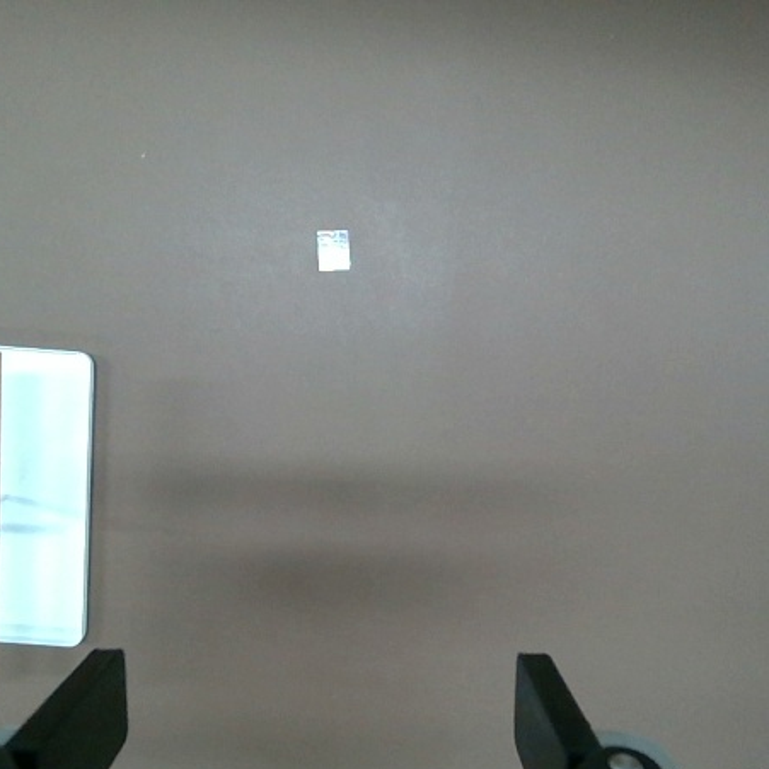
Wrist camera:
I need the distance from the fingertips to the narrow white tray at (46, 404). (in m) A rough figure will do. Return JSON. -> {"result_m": 0.44}
